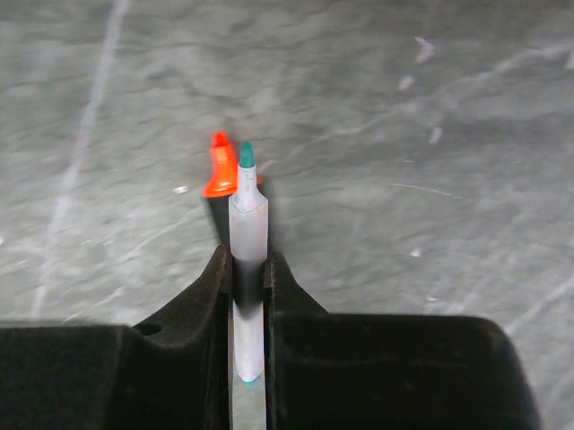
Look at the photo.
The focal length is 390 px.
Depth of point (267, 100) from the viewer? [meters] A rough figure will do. 0.18
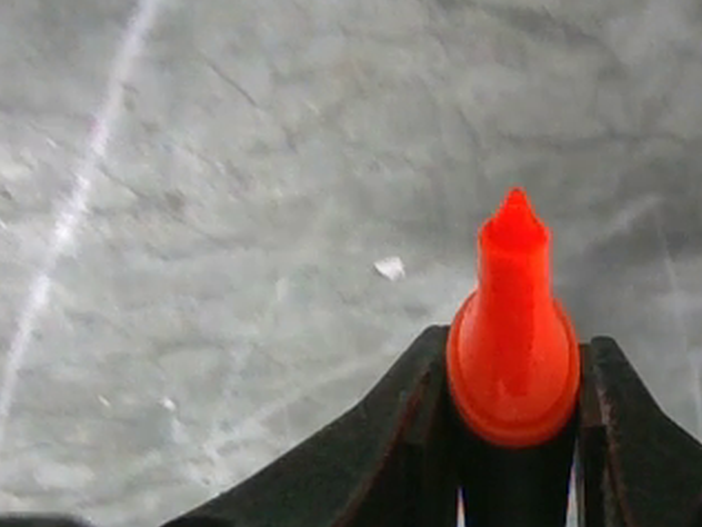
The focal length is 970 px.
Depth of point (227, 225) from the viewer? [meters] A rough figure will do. 0.16
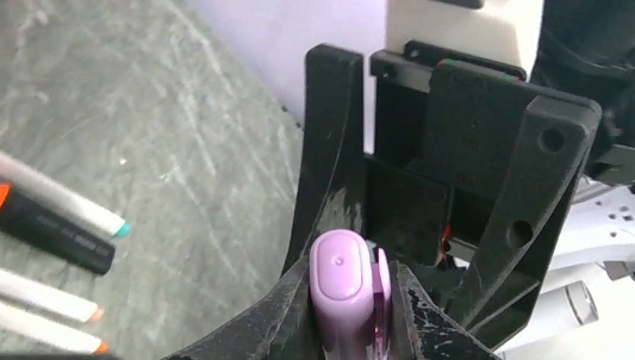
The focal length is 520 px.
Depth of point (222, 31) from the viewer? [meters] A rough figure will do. 0.64
